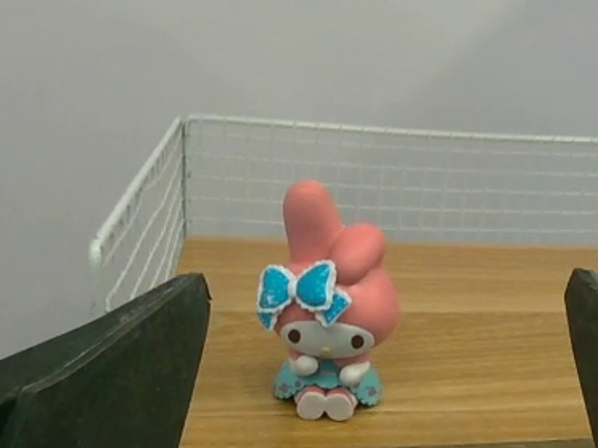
quick q: the surface at (330, 439) farther from cam than the surface at (557, 50)? True or false?
False.
Depth-wise, which is further back, the surface at (483, 273) or the surface at (219, 204)? Answer in a sentence.
It's the surface at (219, 204).
How far is the surface at (232, 321) from me, looking through this camera in meters? Answer in a sentence.
It's roughly 0.277m from the lens.
Compute the depth of the surface at (418, 90) in camera coordinates. Give it in meters. Tell me briefly.
Maybe 0.634m.
Estimate depth: the surface at (534, 158). Give it in meters. Tell me briefly.
Close to 0.691m.
